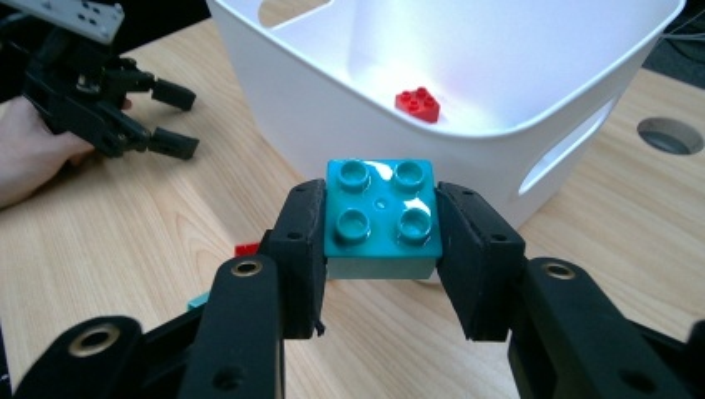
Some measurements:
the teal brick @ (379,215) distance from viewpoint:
0.105m
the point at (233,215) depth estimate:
0.305m
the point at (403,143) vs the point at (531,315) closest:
the point at (531,315)
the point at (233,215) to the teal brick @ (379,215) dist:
0.227m
